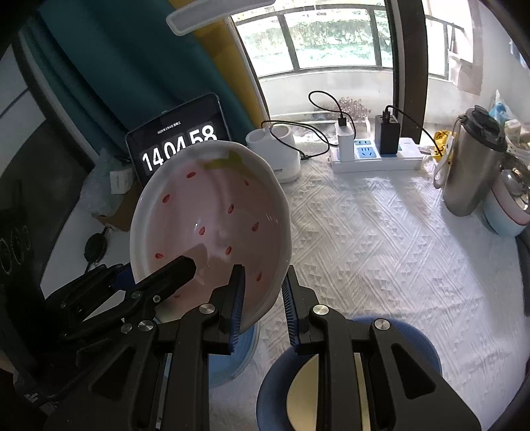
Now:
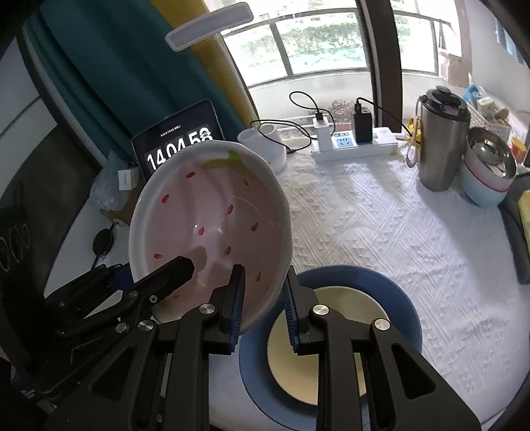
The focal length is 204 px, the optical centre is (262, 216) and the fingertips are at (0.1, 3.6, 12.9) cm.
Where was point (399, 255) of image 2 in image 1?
[421, 288]
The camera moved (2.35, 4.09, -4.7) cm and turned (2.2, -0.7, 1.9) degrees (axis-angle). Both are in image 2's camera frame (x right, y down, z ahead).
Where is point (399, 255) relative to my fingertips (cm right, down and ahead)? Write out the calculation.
Same point in image 1: (421, 288)
Lens distortion: too large to triangulate
Depth ≈ 23.6 cm
Right of the camera ≈ 19.2 cm
Down from the camera ≈ 5.4 cm
From the fingertips = (right, down, depth) - fingertips = (19.2, 5.4, 23.6) - (0.1, 3.6, 12.9) = (19.1, 1.8, 10.7) cm
If I closed now, would that point be between the fingertips? no
